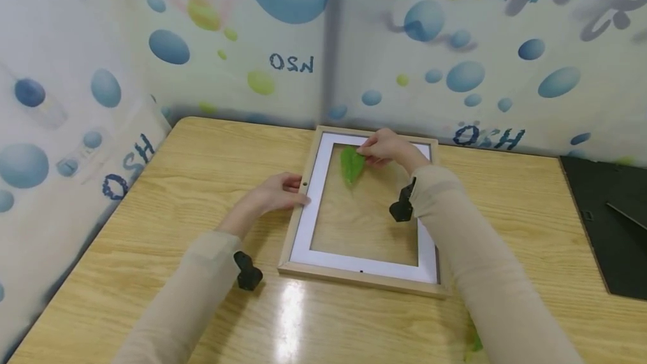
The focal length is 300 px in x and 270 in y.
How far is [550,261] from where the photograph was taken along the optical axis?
46.6 centimetres

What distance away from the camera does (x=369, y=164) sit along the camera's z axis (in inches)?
21.98

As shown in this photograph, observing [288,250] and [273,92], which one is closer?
[288,250]

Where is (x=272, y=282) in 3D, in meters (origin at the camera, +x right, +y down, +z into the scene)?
(-0.072, 0.159, 0.430)

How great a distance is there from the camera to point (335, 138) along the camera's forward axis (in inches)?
23.38

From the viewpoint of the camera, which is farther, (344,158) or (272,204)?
(344,158)

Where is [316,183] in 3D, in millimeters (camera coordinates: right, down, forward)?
(-13, 4, 523)

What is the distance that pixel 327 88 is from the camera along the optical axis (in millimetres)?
559

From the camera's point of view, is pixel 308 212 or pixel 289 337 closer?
pixel 289 337

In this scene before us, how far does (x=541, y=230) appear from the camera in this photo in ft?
1.65

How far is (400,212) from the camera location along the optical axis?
433mm

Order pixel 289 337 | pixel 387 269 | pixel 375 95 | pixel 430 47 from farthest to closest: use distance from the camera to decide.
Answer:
1. pixel 375 95
2. pixel 430 47
3. pixel 387 269
4. pixel 289 337

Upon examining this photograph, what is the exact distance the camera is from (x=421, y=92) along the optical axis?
554 mm

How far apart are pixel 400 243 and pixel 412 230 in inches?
1.45

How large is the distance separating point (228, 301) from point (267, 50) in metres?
0.44

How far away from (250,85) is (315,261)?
1.260 feet

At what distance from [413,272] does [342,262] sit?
0.10m

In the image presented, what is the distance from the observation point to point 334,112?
60.2 centimetres

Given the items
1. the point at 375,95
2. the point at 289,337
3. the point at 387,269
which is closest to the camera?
the point at 289,337

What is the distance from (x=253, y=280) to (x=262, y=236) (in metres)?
0.10

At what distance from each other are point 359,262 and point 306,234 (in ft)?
0.30

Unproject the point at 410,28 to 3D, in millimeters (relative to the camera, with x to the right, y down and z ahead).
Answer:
(134, -264, 467)

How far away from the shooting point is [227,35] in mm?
496
